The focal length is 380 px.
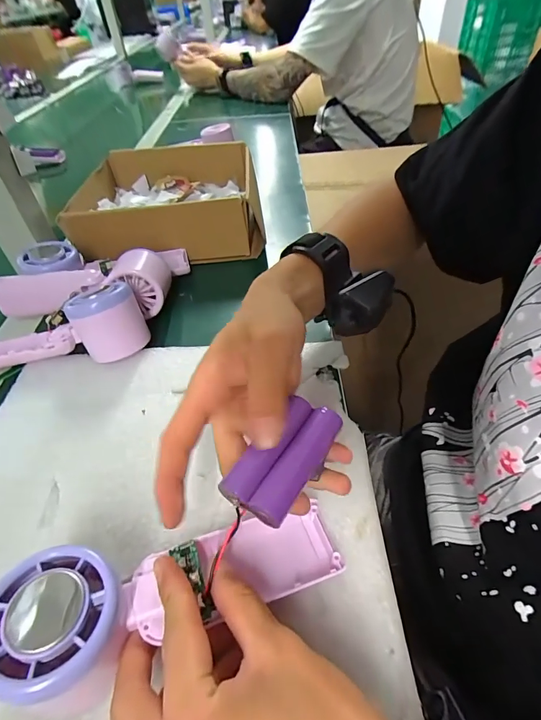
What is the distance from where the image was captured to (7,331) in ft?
1.257

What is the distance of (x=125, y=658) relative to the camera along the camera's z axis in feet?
0.555

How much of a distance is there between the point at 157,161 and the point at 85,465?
46.4cm

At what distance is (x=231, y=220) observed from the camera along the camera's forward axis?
1.370ft

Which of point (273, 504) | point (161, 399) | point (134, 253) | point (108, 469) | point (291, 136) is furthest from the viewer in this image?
point (291, 136)

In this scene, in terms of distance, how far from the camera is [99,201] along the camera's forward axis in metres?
0.500

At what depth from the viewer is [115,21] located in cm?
158.7

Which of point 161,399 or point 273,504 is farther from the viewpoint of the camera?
point 161,399

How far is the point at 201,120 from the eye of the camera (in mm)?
927

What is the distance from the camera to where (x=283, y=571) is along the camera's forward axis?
0.208m

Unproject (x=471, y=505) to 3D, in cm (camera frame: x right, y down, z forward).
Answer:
(14.9, 10.8, 28.1)

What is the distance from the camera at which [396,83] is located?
1.053 metres

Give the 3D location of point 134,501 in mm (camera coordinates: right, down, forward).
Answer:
(-88, 92, 245)

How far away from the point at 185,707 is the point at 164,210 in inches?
15.70

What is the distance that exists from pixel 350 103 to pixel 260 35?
1.394 m

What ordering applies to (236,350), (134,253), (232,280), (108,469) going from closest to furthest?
(236,350) < (108,469) < (134,253) < (232,280)

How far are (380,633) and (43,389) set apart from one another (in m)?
0.297

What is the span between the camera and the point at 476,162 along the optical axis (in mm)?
248

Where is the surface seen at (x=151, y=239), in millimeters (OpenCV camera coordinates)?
(-135, -136, 428)

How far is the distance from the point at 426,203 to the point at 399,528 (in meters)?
0.289

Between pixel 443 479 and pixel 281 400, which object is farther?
pixel 443 479

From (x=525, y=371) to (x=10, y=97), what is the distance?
1.632 m

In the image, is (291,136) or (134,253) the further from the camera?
(291,136)
